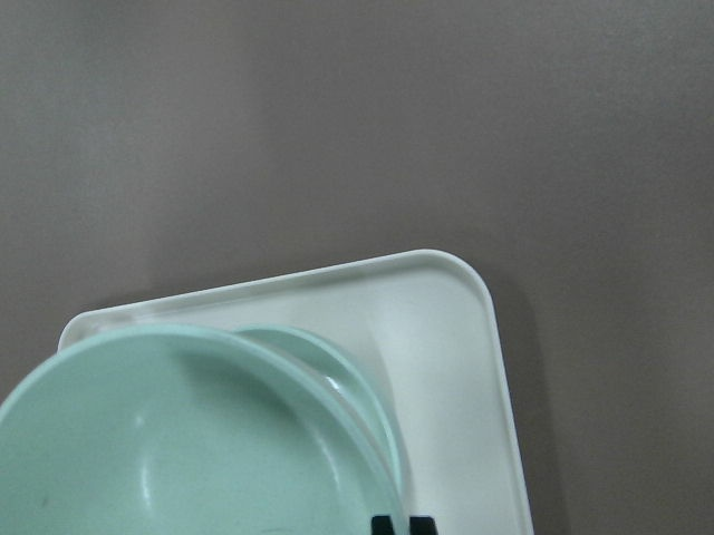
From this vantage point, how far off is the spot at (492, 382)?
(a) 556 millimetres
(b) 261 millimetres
b
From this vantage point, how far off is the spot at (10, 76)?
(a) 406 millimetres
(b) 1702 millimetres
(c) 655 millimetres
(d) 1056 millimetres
a
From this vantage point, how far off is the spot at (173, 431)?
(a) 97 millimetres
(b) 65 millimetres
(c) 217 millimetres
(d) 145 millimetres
c
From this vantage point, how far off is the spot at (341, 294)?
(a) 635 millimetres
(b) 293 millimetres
b
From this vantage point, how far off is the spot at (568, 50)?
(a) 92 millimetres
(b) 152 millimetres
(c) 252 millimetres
c
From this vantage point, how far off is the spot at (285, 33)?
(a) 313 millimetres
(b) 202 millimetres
a
